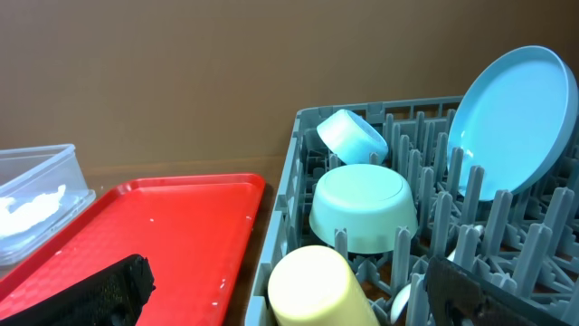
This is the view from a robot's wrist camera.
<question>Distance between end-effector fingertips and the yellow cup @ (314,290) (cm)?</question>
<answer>That's about 8.7 centimetres.</answer>
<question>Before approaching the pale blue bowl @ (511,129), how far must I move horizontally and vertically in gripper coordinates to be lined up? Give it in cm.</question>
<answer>The gripper should go 26.8 centimetres right and 3.8 centimetres down.</answer>
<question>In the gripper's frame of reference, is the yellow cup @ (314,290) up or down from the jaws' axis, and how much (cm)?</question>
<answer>The up/down offset of the yellow cup @ (314,290) from the tool axis, in gripper coordinates, is 6.8 centimetres down.</answer>
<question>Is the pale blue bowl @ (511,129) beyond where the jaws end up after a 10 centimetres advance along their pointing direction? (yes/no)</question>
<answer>Yes</answer>
